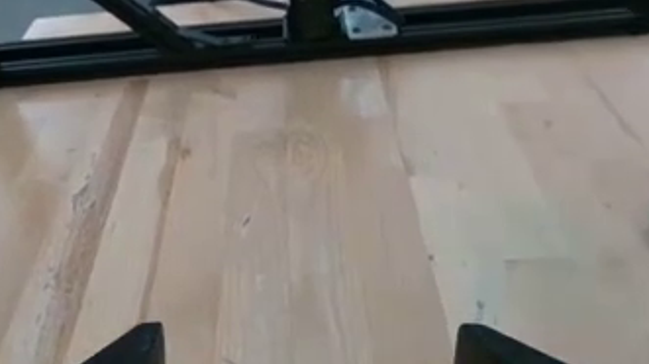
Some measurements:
> What distance is there between pixel column 363, row 235 and pixel column 142, row 259 in mm?
156
> which of pixel column 134, row 259 and pixel column 146, row 347 does the camera see from farther away
pixel column 134, row 259
> ok so pixel column 269, row 190 and pixel column 500, row 318, which one is further away from the camera in this shot
pixel column 269, row 190
> What depth does the camera see pixel column 363, row 235 at in mm?
446
> Tell me the distance from the camera to pixel column 430, row 161. Measure in mm.
513
> Give me the depth of pixel column 142, row 259. Measure in mm.
431
> From pixel column 500, row 318, how far is pixel column 134, row 259 in mm?
244
> For the log: distance between pixel column 430, row 161 and pixel column 269, row 190 in mm?
129
